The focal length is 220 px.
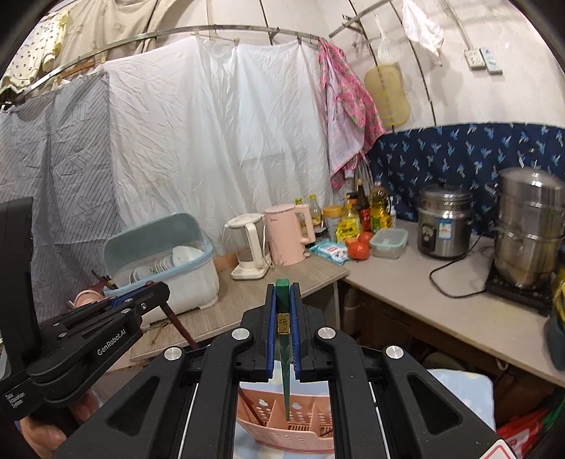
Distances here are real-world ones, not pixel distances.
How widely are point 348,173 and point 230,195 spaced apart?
67.5 centimetres

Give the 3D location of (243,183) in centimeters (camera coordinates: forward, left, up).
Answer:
(93.4, 18.0, 23.8)

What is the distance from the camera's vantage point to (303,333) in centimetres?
8.1

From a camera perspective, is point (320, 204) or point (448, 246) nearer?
point (448, 246)

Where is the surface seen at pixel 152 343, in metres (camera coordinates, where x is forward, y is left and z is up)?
(0.530, 0.406, -0.328)

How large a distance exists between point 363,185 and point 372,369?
1.174 m

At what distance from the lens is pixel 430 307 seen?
0.508m

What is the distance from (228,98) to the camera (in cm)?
81.6

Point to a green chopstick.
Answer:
(285, 374)

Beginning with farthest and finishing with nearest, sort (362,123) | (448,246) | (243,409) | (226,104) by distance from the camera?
(362,123) → (226,104) → (448,246) → (243,409)

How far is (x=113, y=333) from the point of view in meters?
0.080

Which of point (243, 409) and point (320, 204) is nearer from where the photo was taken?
point (243, 409)

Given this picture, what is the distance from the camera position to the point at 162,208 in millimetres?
795

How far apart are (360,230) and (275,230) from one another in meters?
0.404

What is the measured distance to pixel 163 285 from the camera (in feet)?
0.567

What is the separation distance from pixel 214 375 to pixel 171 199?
2.887 feet

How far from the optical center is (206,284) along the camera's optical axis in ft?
2.173

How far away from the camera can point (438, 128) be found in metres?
0.730
